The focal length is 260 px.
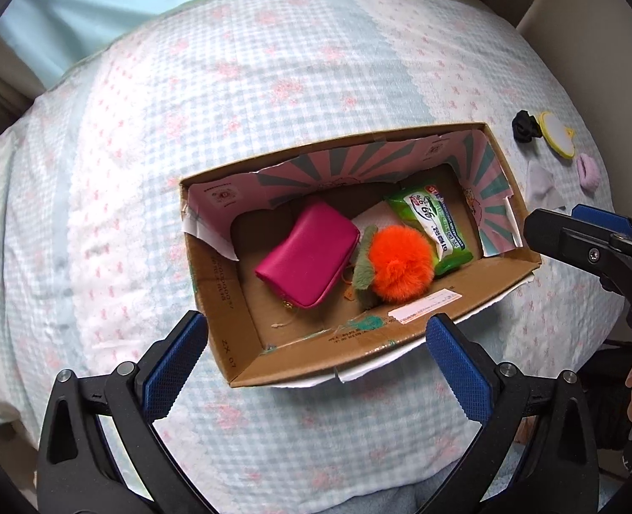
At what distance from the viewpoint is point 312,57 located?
316 mm

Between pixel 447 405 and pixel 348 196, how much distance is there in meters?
0.301

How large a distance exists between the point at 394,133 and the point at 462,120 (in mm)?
219

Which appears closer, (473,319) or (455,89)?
(473,319)

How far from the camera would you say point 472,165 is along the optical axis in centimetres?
25.8

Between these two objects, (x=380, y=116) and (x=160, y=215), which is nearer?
(x=160, y=215)

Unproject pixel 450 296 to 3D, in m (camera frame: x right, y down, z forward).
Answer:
(0.127, 0.039, 0.221)

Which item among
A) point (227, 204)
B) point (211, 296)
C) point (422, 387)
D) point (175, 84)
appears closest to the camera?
point (211, 296)

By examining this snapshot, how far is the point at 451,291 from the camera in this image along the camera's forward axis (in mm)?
229

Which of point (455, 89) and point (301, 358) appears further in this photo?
point (455, 89)

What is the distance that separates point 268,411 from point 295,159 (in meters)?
0.277

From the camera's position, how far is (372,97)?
314 mm

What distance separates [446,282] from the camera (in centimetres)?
25.7

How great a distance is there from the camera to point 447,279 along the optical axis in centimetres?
26.4

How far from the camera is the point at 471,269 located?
0.260 m

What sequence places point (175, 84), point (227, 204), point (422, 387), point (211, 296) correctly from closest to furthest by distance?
1. point (211, 296)
2. point (227, 204)
3. point (422, 387)
4. point (175, 84)

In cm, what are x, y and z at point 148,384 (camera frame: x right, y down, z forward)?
(-5.5, 4.3, 6.5)

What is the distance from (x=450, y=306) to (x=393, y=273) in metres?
0.061

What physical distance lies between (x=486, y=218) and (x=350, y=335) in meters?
0.214

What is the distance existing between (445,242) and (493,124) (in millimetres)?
274

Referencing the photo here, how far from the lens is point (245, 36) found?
320mm

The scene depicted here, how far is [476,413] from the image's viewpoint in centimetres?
6.3

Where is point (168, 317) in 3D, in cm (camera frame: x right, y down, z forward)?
(-18.1, 7.7, 27.7)
